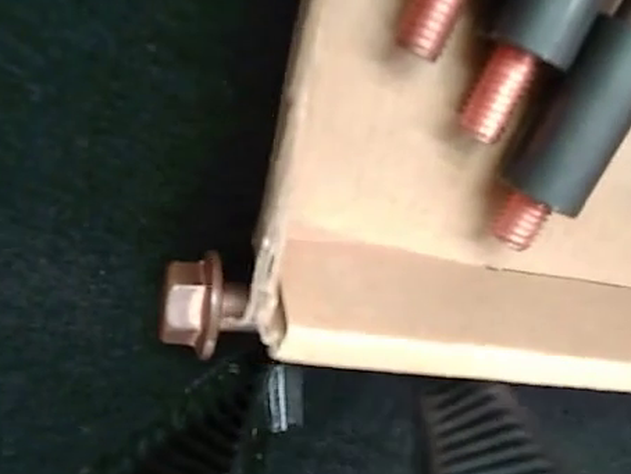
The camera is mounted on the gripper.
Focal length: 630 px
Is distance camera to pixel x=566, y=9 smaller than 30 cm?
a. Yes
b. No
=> a
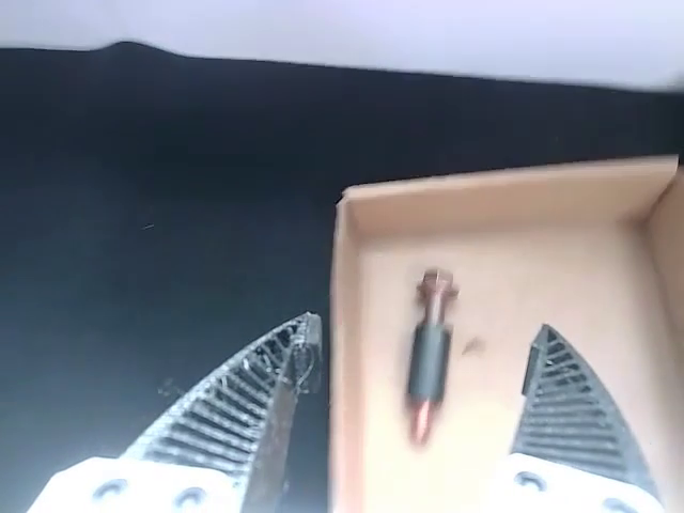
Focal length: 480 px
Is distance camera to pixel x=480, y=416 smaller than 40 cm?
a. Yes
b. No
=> a
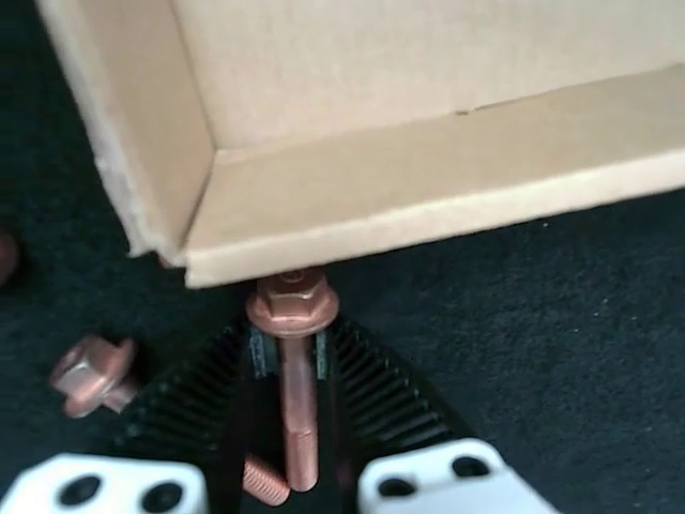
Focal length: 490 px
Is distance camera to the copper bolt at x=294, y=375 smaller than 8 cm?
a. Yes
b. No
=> b
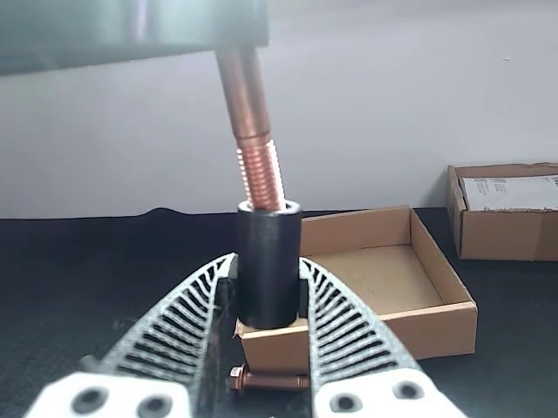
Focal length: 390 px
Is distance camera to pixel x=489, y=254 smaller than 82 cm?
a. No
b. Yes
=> b
